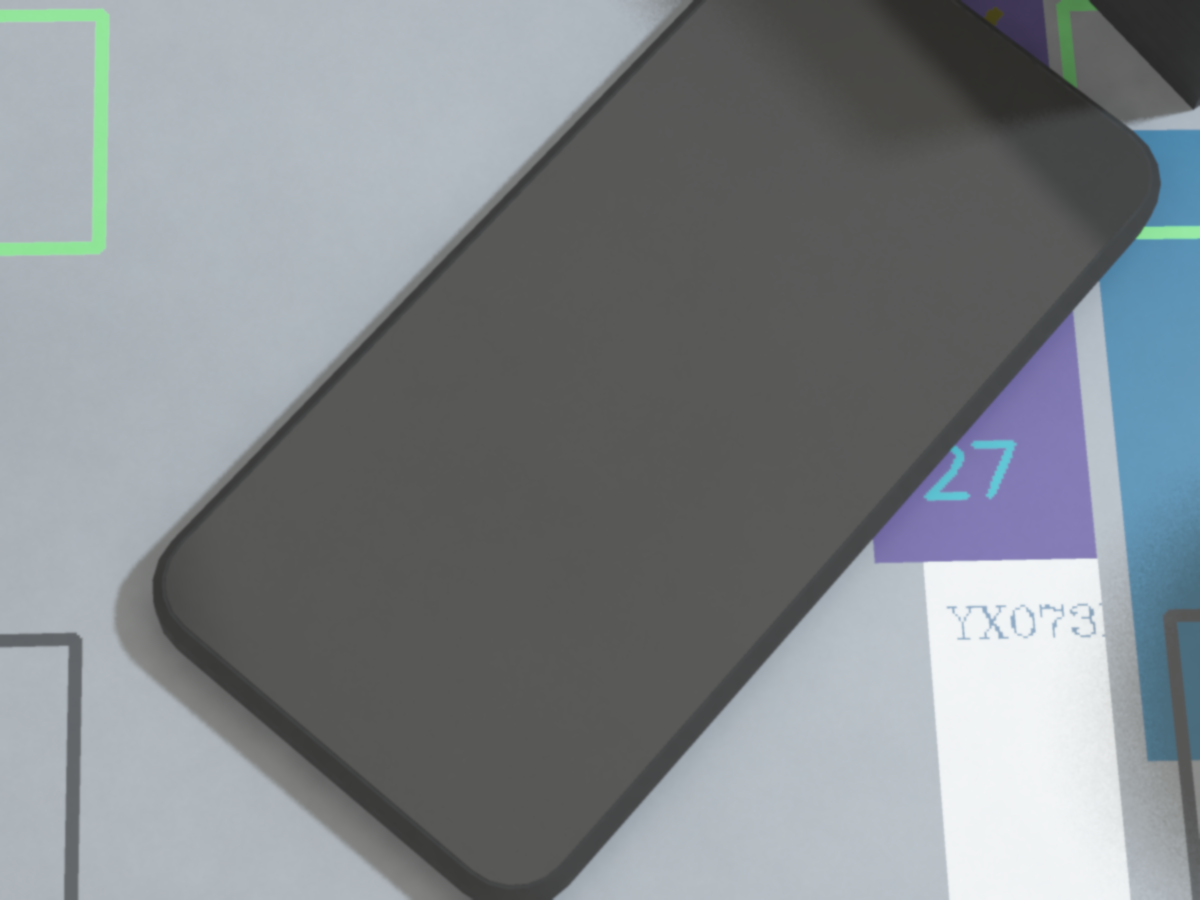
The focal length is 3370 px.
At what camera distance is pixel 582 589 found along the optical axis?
0.47 meters

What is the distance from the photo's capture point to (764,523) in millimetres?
478

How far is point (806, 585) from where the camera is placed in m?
0.47

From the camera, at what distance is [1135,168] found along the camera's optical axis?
0.50m

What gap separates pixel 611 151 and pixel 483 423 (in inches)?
1.86

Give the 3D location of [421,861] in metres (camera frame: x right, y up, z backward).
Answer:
(-0.025, -0.057, -0.466)

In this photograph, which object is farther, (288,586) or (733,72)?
(733,72)

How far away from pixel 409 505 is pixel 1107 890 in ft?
0.37

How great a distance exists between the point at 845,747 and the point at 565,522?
5.1 centimetres

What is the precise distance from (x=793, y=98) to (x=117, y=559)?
0.397ft

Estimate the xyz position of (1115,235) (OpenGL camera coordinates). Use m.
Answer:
(0.076, 0.032, -0.497)

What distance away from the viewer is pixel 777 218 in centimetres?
49.5

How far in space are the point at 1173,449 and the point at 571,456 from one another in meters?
0.09

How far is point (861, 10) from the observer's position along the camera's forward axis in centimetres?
50.8

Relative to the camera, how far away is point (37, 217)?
1.634ft

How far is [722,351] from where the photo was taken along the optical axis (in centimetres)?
48.7

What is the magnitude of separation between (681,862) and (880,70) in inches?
4.88

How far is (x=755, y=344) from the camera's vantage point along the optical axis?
1.599ft

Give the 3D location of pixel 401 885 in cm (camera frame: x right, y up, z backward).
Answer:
(-2.7, -6.0, -46.5)
